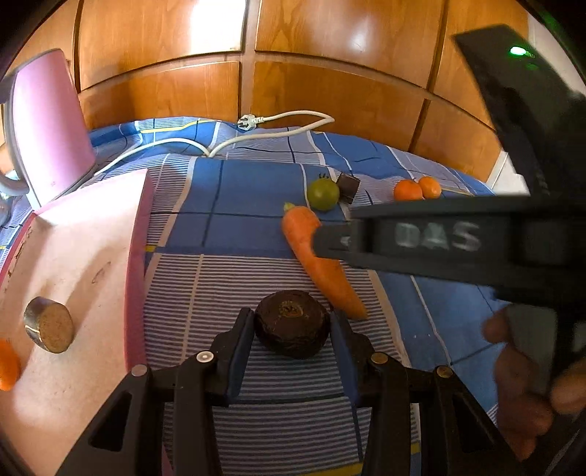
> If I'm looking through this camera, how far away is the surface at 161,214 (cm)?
18.7 cm
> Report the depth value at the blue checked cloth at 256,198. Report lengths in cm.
22.2 cm
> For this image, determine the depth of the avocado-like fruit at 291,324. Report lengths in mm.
108 mm
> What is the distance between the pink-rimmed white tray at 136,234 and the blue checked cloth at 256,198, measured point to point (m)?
0.125 m
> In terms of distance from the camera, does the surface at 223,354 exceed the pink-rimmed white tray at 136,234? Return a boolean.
False
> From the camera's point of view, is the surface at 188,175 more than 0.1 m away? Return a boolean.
True
